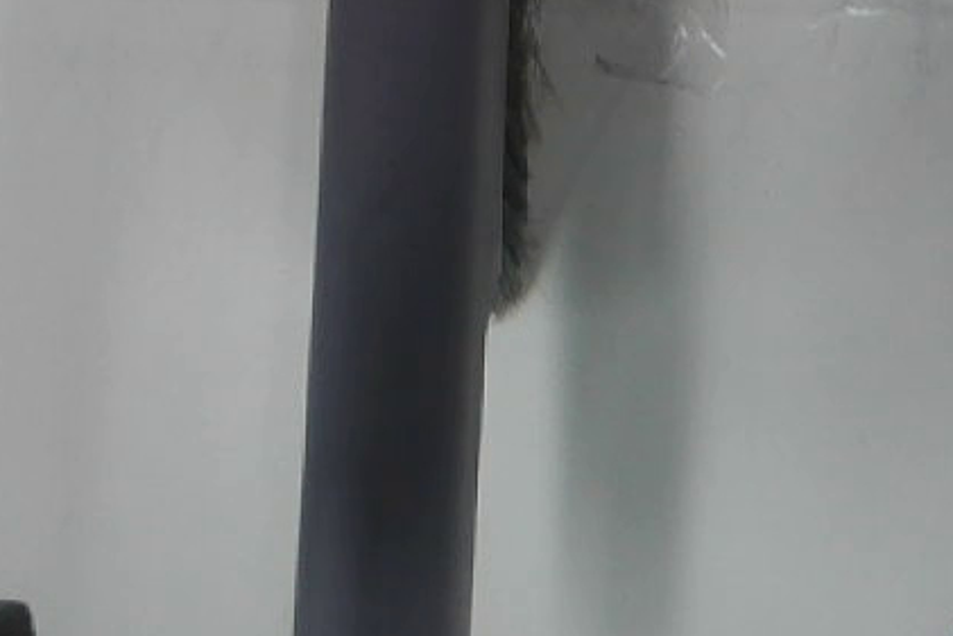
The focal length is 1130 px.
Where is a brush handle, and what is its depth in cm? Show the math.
Location: (413, 130)
Endpoints: (310, 420), (479, 430)
Size in pixels = √((479 − 310)² + (430 − 420)²) = 169 px
Real size ≈ 2.8 cm
Distance from the camera = focal length × real size / size in pixels = 1130 × 2.8 / 169 = 18.7 cm
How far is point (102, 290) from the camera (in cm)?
31.6
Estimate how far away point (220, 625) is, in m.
0.32
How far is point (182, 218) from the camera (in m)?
0.31
